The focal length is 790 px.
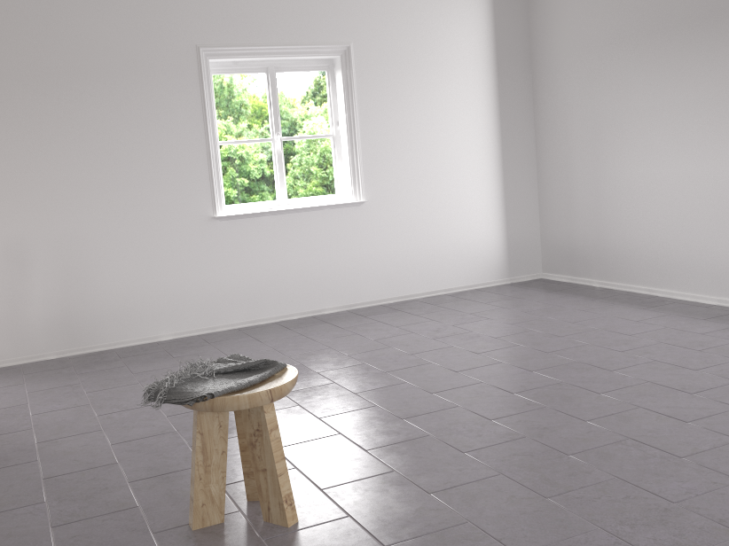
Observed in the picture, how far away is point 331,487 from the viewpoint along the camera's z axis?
9.45 feet

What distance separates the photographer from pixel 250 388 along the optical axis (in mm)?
2559

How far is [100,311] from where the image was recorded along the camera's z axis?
5476 mm

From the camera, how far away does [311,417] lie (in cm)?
368

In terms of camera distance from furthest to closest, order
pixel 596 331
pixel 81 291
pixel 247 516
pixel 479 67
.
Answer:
pixel 479 67
pixel 81 291
pixel 596 331
pixel 247 516

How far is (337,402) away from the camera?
3.88 m

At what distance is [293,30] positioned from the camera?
590 cm

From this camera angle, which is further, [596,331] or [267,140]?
[267,140]

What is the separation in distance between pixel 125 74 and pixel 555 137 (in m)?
3.54

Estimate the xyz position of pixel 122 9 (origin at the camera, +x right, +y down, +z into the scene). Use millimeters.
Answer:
(-1672, -1825, 5350)

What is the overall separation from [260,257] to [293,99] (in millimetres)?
1290

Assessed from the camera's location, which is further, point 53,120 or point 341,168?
point 341,168

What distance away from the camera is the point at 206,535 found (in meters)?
2.56

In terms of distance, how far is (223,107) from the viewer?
233 inches

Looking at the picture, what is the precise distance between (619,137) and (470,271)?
1.63m

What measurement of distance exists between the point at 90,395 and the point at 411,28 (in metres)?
3.82

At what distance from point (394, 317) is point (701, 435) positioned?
2.96 meters

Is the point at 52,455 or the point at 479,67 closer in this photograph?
the point at 52,455

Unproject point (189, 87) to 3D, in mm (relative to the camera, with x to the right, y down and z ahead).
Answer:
(-1262, -1339, 5600)

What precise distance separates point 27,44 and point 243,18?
1519 mm

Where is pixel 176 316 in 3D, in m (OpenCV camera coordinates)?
(-1.37, 0.32, 5.72)

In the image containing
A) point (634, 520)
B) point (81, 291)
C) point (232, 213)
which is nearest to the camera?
point (634, 520)

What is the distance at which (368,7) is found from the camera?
242 inches
